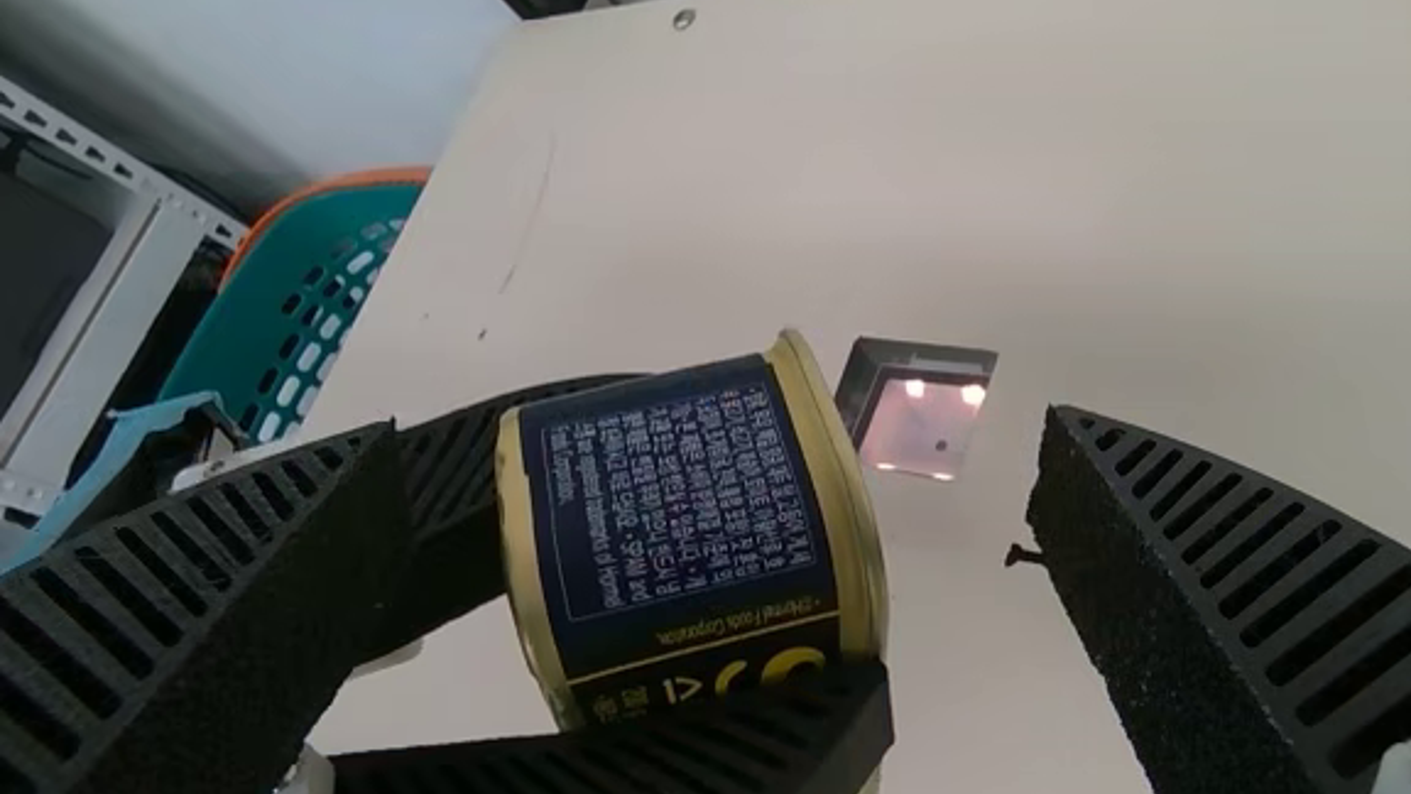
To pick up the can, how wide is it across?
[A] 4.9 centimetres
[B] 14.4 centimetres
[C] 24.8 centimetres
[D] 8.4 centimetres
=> A
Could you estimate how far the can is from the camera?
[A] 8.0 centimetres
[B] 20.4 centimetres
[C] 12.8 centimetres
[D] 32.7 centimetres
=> C
